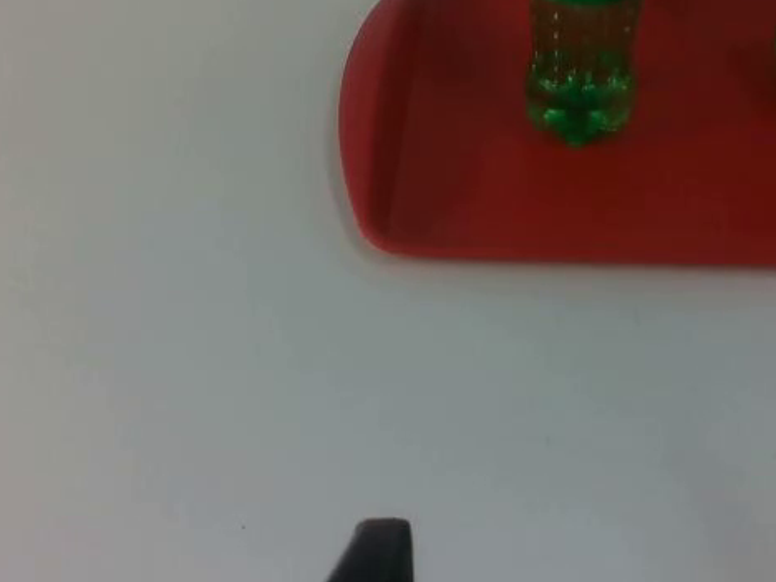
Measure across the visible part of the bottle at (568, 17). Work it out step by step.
True size ≈ 5.5 cm
Edges: (530, 17), (636, 19)
Apparent size = √((636 − 530)² + (19 − 17)²) = 106 px
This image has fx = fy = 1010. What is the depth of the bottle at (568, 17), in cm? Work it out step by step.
Distance from the camera = focal length × true size / apparent size = 1010 × 5.5 / 106 = 52.4 cm
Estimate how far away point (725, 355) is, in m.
0.48
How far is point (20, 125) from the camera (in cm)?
61.5
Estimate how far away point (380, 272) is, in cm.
52.6
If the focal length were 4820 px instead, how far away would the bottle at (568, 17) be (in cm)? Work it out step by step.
Distance from the camera = focal length × true size / apparent size = 4820 × 5.5 / 106 = 250.1 cm
